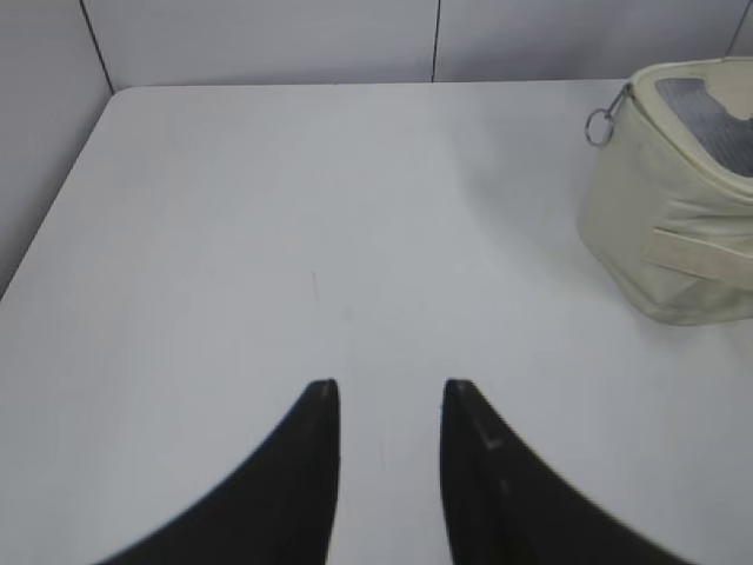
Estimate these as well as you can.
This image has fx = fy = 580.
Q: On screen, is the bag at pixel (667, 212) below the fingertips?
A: no
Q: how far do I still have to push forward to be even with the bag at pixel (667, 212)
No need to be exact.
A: approximately 0.30 metres
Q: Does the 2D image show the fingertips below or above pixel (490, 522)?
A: above
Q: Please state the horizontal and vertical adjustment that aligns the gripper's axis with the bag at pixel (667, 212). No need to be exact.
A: right 0.20 metres, down 0.04 metres
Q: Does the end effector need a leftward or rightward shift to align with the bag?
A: right
